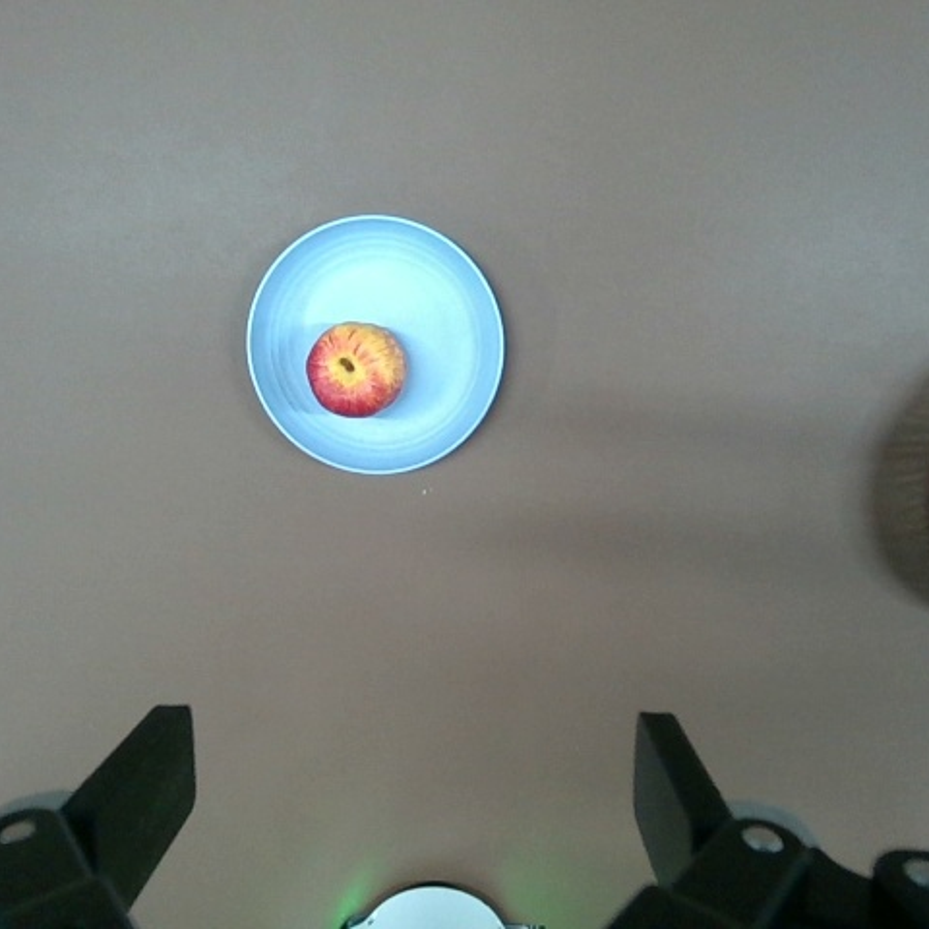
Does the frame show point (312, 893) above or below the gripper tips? below
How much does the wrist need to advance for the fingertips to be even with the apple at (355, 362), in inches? 15.4 in
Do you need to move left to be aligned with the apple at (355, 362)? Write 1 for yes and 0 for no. 1
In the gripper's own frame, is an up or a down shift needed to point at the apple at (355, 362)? up
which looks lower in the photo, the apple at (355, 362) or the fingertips the fingertips
